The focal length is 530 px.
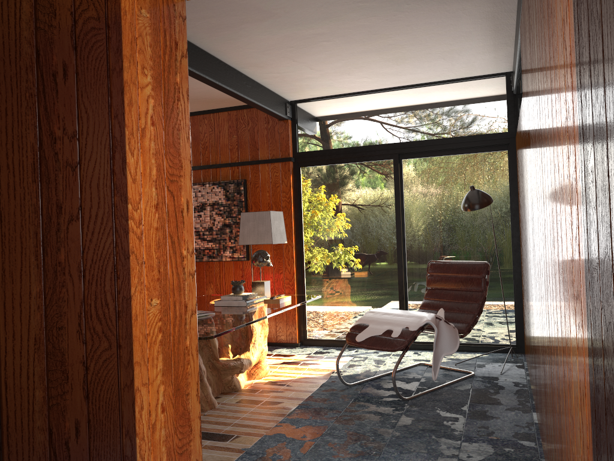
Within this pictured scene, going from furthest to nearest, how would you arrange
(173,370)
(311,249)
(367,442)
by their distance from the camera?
(311,249)
(367,442)
(173,370)

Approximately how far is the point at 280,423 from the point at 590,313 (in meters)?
2.58

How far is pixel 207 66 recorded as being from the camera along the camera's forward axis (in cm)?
402

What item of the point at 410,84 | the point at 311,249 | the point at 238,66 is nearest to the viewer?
the point at 238,66

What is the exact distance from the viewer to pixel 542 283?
2251 mm

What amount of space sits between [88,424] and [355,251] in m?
4.23

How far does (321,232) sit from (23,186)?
4439 mm

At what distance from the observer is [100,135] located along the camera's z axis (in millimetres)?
1369

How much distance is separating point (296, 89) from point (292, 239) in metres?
1.50

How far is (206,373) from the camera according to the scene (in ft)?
12.4

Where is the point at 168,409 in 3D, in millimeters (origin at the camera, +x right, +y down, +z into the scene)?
(-415, 536, 1597)

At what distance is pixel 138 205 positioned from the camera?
1.50 m

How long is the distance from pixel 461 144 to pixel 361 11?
202 centimetres

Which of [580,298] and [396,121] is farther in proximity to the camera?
[396,121]

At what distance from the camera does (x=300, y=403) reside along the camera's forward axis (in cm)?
367

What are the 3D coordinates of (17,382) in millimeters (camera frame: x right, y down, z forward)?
(-604, 317, 1108)

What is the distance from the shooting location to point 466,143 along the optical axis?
4998mm

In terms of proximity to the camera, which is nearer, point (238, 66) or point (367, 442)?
point (367, 442)

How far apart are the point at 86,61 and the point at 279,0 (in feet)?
7.09

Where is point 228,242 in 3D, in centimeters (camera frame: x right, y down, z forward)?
(-85, 13, 573)

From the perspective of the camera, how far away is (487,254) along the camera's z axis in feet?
16.4

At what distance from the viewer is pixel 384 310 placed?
4.11 meters
